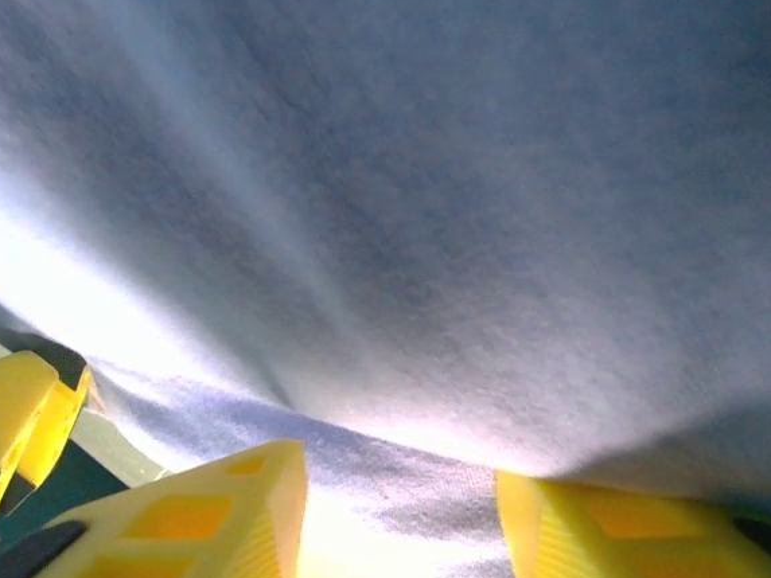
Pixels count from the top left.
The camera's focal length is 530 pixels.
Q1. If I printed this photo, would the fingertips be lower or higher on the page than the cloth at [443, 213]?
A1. lower

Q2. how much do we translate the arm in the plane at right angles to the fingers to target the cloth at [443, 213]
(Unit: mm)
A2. 4 to the right, 51 up

